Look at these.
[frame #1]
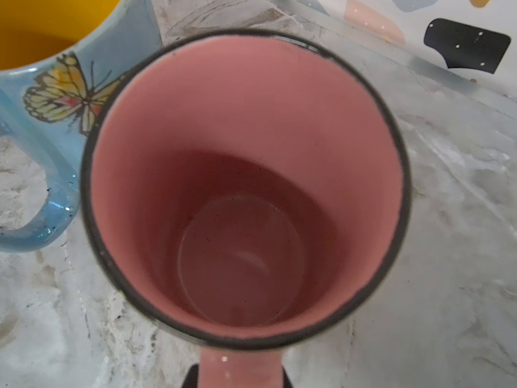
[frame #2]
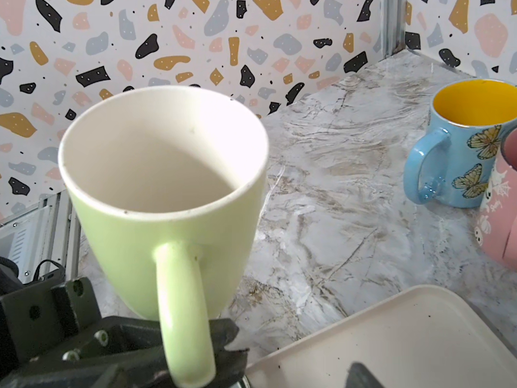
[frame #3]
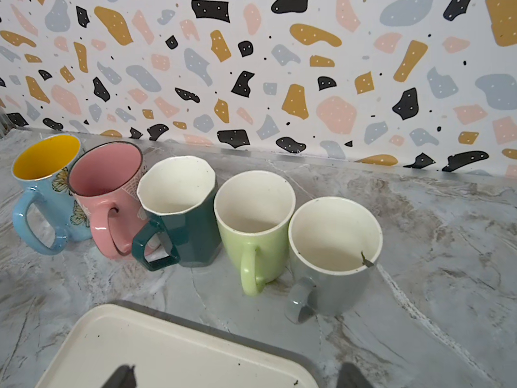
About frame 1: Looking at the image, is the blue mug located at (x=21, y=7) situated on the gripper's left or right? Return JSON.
{"answer": "left"}
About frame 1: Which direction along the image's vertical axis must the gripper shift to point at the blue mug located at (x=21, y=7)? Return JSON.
{"answer": "up"}
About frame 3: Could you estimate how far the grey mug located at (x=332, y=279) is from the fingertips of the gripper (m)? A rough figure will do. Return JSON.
{"answer_m": 0.19}
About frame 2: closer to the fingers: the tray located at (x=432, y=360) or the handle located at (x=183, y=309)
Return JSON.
{"answer": "handle"}
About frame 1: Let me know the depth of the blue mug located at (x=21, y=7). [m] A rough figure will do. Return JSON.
{"answer_m": 0.15}
